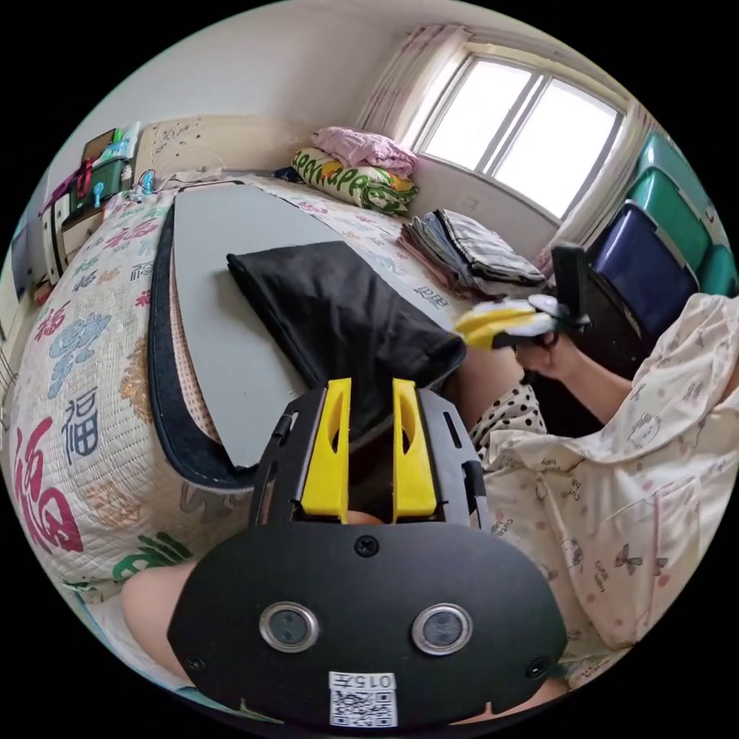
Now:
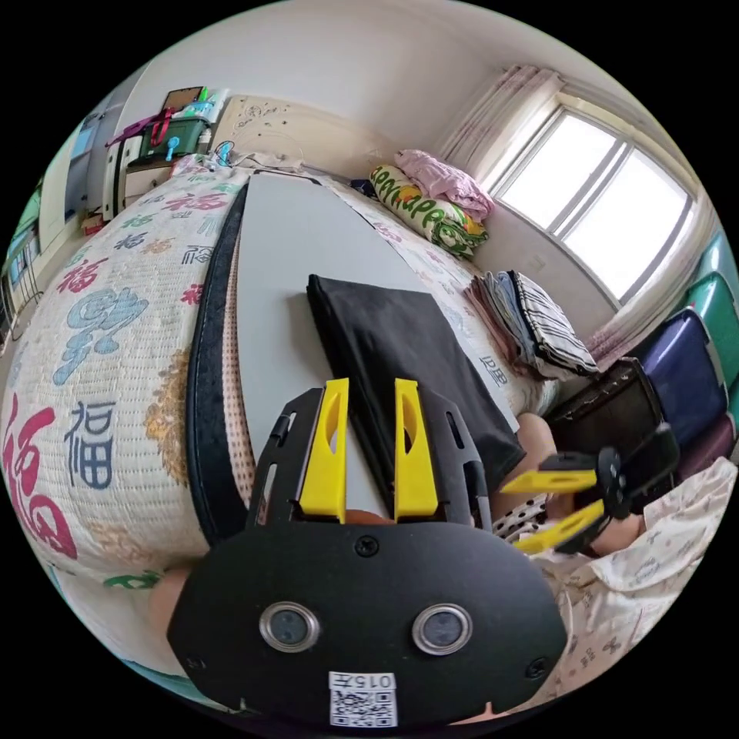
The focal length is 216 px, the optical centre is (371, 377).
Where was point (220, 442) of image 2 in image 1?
[174, 382]
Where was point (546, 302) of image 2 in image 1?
[476, 229]
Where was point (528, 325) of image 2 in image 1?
[459, 251]
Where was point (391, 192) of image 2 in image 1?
[314, 171]
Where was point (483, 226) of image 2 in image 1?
[411, 181]
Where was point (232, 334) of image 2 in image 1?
[177, 313]
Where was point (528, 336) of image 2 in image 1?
[461, 261]
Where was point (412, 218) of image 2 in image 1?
[339, 190]
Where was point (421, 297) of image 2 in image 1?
[332, 244]
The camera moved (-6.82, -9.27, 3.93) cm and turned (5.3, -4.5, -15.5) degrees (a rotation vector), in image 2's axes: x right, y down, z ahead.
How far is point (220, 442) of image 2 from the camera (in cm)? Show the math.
In image 1: (174, 382)
Lens distortion: too large to triangulate
Estimated depth ~ 16.3 cm
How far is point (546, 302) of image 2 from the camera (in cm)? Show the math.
In image 1: (476, 229)
Lens distortion: too large to triangulate
Estimated depth ~ 64.8 cm
